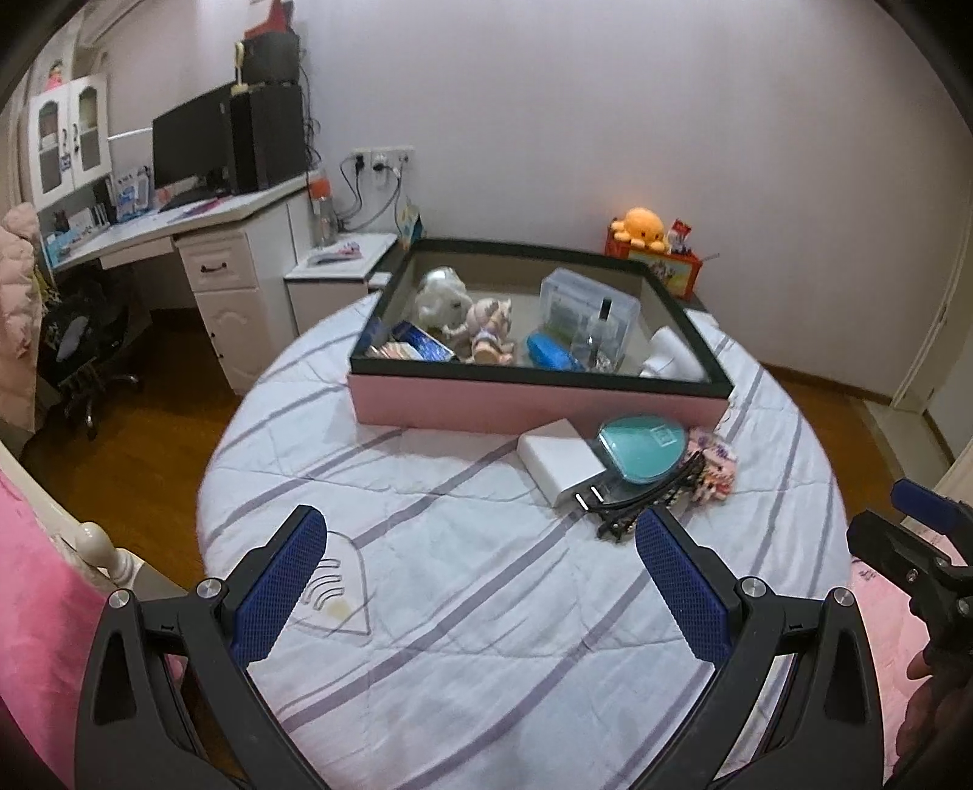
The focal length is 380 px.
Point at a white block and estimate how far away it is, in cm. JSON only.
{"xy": [559, 459], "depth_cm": 23.2}
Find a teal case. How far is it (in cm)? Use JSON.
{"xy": [645, 446], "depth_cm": 23.1}
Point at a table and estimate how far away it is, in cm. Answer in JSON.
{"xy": [425, 607], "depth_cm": 17.4}
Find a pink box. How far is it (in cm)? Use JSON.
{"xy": [534, 406], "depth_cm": 25.1}
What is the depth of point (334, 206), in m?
1.257
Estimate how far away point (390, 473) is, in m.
0.236
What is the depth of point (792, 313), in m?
1.341
